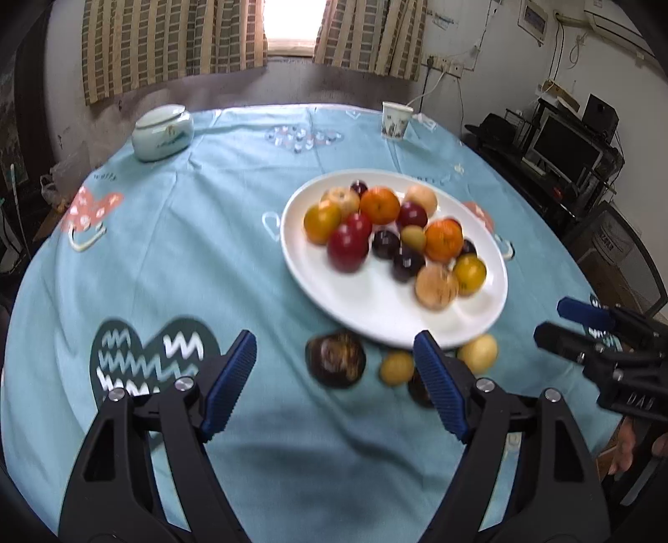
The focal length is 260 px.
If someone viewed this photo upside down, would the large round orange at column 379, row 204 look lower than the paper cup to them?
no
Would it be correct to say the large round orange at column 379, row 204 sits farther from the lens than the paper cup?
no
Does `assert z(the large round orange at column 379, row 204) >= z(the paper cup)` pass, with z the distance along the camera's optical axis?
no
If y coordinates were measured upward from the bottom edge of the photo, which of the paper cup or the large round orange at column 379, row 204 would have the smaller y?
the large round orange
